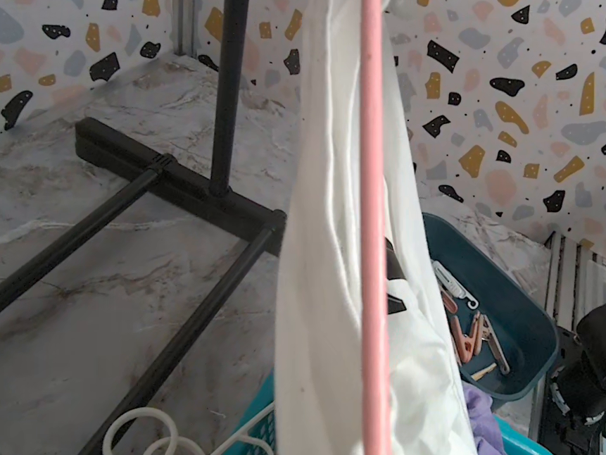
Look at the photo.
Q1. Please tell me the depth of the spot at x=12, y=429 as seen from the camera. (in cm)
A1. Its depth is about 42.6 cm.

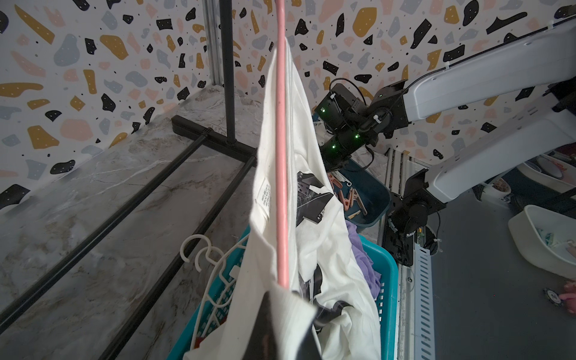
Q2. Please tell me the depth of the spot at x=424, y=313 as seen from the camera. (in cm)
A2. Its depth is about 42.1 cm.

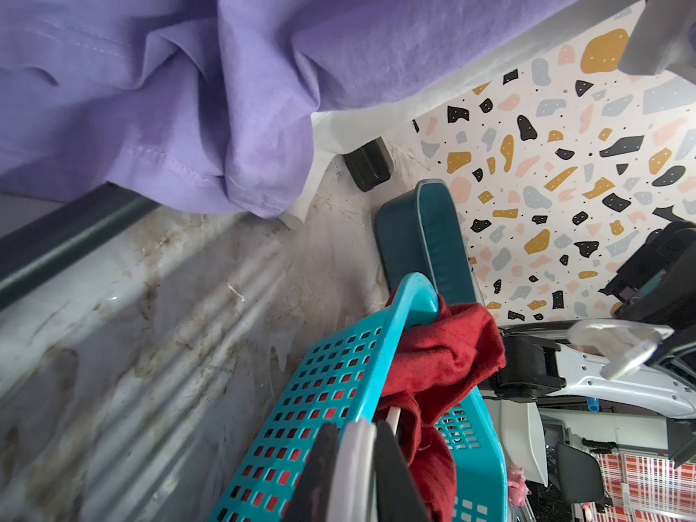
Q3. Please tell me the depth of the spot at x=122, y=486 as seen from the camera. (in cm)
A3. Its depth is about 13.8 cm.

